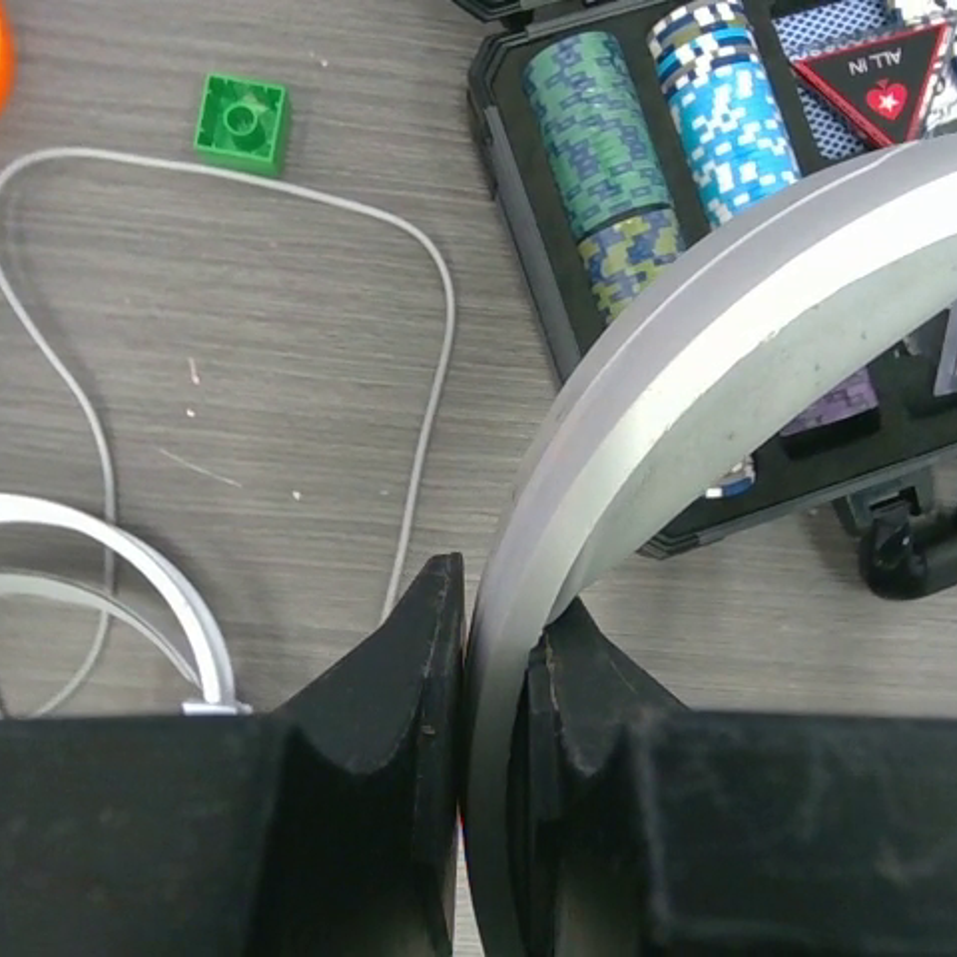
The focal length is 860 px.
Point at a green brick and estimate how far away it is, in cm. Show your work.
Location: (242, 108)
Endpoints: (235, 168), (252, 80)
Apparent span = √((252 - 235)² + (168 - 80)²) = 90 px
Physical span ≈ 3.8 cm
Depth = focal length × physical span / apparent span = 860 × 3.8 / 90 = 36.3 cm
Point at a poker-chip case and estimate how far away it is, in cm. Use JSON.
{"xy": [860, 463], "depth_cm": 33.0}
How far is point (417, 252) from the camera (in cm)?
37.0
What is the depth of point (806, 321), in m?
0.120
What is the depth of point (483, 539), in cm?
36.7
